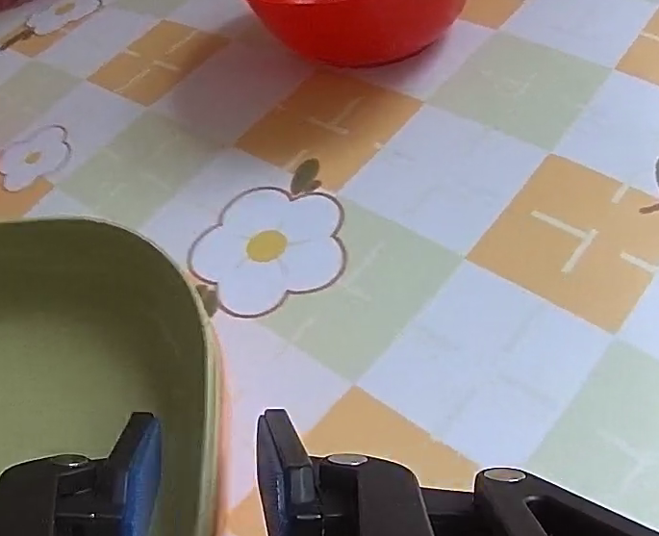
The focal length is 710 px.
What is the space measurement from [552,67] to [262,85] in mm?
128

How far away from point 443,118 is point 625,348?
0.118 metres

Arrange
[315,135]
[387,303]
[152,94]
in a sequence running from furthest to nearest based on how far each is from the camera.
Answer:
[152,94] > [315,135] > [387,303]

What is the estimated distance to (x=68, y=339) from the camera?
0.186 metres

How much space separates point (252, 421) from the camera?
0.215 metres

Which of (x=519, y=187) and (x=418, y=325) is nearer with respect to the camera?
(x=418, y=325)

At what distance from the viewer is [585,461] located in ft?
0.608

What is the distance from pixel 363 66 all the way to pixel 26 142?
16.8cm

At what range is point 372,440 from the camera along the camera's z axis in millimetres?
203

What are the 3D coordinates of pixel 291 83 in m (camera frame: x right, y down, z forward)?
(-0.015, -0.081, 0.308)

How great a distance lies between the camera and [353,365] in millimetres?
220

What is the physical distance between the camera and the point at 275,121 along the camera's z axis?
0.968 ft

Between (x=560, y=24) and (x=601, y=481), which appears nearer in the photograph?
(x=601, y=481)

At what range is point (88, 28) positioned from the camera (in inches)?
15.13

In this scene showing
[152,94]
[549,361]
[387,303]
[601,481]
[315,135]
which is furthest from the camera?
[152,94]

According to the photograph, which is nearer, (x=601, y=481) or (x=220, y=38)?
(x=601, y=481)

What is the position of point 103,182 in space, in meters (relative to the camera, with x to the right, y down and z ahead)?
(-0.096, -0.037, 0.296)

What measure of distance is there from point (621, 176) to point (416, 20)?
0.322ft

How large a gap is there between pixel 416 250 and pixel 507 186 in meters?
0.042

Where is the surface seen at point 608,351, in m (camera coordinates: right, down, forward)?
(0.084, 0.025, 0.203)

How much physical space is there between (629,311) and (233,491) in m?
0.131

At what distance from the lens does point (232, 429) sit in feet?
0.704

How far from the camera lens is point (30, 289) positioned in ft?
0.616
